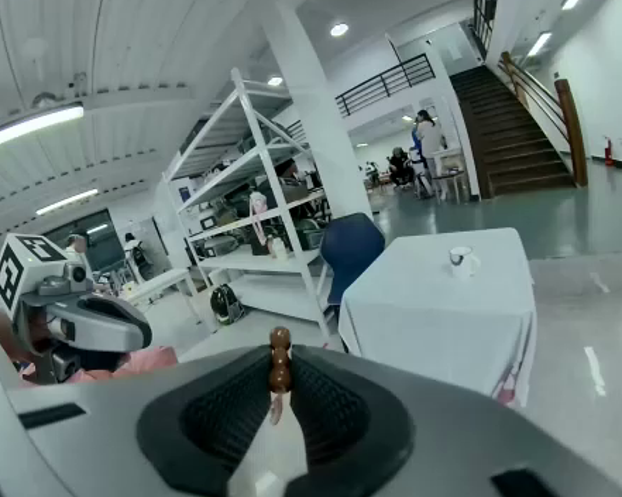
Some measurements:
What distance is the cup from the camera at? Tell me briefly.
Maybe 0.66 metres.
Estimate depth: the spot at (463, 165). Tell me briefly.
Maybe 2.67 metres.
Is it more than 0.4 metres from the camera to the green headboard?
I can't spot any green headboard.
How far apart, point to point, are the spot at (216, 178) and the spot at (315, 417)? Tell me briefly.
About 1.79 metres apart.
